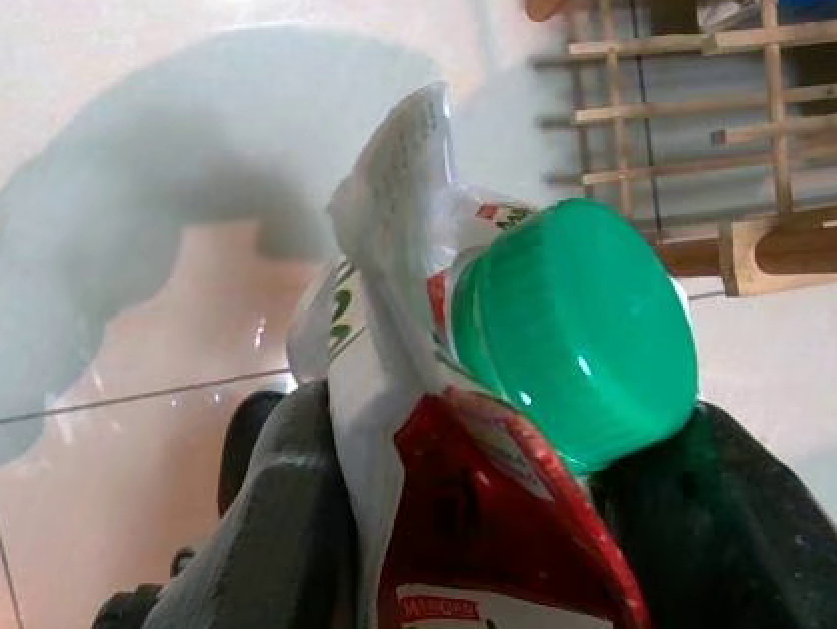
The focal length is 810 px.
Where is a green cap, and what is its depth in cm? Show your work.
Position in the image: (571, 323)
Opposite edges: (494, 243), (678, 427)
Apparent size = sqrt((678 - 494)^2 + (427 - 243)^2) = 260 px
Actual size: about 2.4 cm
Distance = focal length * actual size / apparent size = 810 * 2.4 / 260 = 7.5 cm
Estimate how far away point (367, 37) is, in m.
0.613
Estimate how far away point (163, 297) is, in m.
0.624
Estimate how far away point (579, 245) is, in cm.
7.5
